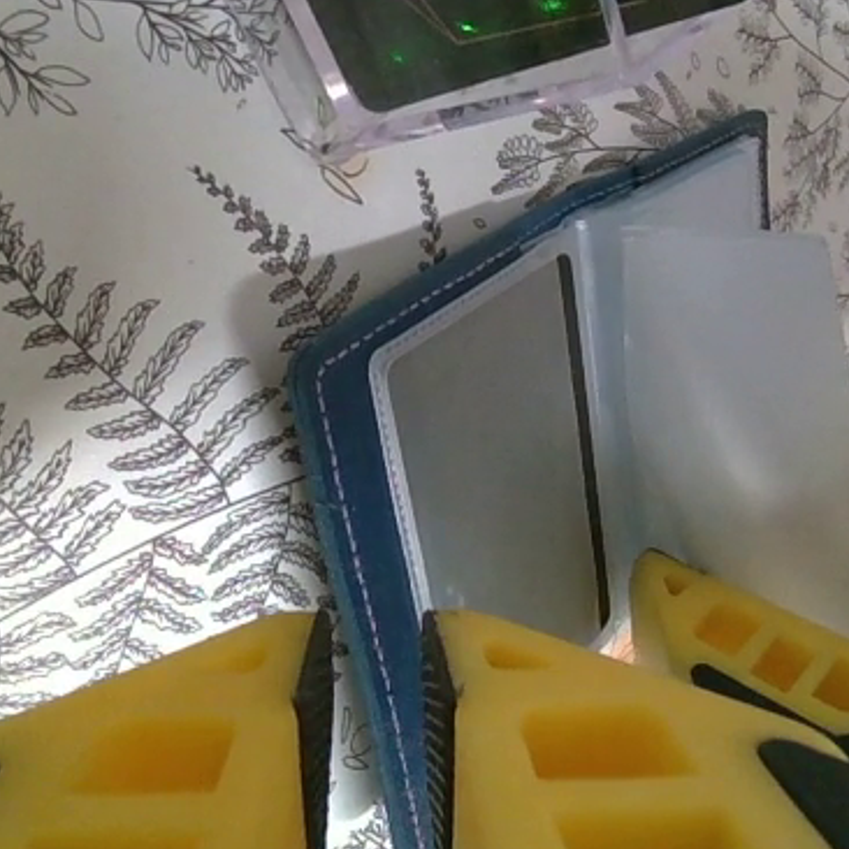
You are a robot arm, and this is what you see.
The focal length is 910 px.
Compared with the jaws, is the frosted plastic sleeve @ (724, 344) on the left or the right? Use a full sentence.
To grasp the frosted plastic sleeve @ (724, 344), the jaws have to slide right.
How much does the wrist need to advance for the fingertips to be even with the frosted plastic sleeve @ (724, 344)? Use a full sentence.
The gripper's remaining advance to be level with the frosted plastic sleeve @ (724, 344) is 83 millimetres.
